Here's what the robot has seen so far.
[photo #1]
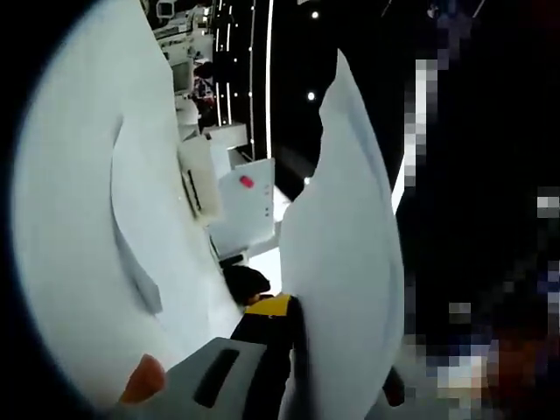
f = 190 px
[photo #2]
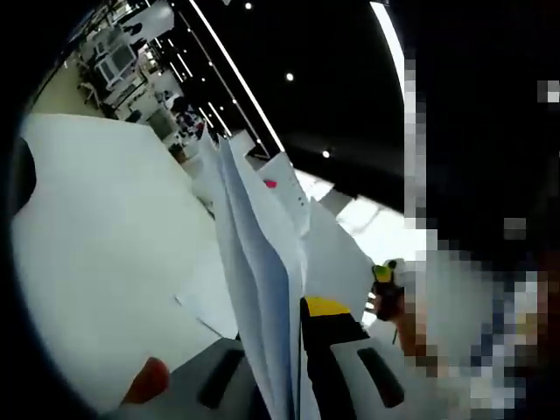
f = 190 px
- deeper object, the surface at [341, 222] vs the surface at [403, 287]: The surface at [341, 222]
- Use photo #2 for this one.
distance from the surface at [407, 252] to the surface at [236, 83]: 5.3 m
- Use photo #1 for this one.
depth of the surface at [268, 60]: 2.9 m
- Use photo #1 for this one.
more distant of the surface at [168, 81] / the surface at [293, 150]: The surface at [293, 150]
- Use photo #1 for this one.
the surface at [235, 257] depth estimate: 1.5 m
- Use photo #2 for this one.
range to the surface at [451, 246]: 2.0 m
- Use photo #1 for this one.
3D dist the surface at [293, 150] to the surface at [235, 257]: 2.8 m
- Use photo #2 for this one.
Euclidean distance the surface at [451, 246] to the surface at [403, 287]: 2.7 m
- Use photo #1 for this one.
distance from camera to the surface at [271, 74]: 3.2 m
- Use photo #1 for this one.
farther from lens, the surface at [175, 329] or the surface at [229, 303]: The surface at [229, 303]
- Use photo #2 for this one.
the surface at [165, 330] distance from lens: 0.1 m
